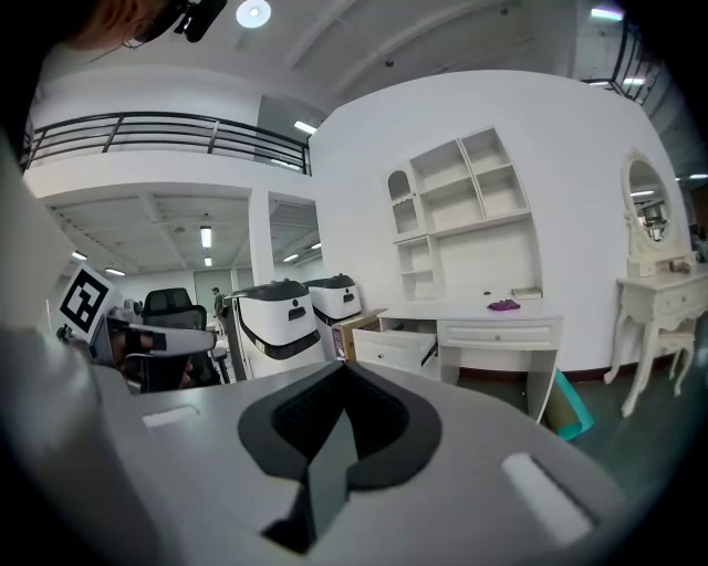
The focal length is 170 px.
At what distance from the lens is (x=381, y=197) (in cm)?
159.5

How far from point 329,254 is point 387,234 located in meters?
0.950

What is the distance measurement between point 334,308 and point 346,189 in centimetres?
144.1

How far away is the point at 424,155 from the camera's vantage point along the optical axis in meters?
1.041

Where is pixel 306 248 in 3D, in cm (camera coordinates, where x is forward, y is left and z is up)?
(452.8, 128.1, 88.5)

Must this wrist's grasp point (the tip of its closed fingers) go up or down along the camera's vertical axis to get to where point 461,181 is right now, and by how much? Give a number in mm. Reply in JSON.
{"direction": "up", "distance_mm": 720}

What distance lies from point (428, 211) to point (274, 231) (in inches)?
142.16

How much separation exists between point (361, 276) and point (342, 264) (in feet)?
1.112

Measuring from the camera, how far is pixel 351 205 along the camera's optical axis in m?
1.888

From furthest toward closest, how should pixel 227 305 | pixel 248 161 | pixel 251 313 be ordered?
pixel 248 161, pixel 227 305, pixel 251 313

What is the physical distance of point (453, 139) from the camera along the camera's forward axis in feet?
2.794

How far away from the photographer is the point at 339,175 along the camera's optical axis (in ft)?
6.470

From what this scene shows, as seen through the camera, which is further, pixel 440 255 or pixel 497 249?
pixel 440 255

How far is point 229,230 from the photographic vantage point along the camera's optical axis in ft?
9.888

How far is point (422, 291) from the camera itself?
1431 millimetres

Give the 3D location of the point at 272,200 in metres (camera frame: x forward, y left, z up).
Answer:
(2.157, 1.162, 1.150)

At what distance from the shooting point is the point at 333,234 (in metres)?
2.159

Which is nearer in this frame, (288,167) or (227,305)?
(227,305)

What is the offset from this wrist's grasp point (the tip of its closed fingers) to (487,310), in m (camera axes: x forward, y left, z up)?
(0.624, -0.710, -0.106)

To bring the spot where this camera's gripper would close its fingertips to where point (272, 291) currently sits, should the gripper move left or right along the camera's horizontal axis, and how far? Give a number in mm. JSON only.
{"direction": "left", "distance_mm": 513}

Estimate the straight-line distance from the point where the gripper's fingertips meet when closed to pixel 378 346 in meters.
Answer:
0.731

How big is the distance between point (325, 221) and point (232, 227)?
2.197 m

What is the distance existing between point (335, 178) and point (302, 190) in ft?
1.816

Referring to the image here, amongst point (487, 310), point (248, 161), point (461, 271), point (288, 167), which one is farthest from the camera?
point (288, 167)

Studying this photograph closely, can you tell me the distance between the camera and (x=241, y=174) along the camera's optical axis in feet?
5.224

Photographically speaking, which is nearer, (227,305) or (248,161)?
(227,305)

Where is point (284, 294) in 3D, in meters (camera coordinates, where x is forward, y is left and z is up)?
(1.065, 0.453, -0.098)
